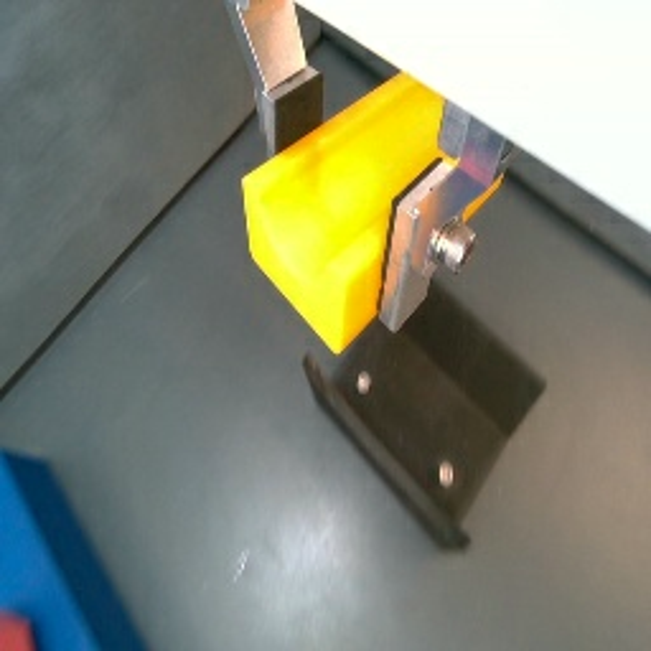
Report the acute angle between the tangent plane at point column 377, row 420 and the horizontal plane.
1°
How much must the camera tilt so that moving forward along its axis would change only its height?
24°
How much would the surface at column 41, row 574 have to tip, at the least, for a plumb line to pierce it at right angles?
1°
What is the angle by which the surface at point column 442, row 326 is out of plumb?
40°
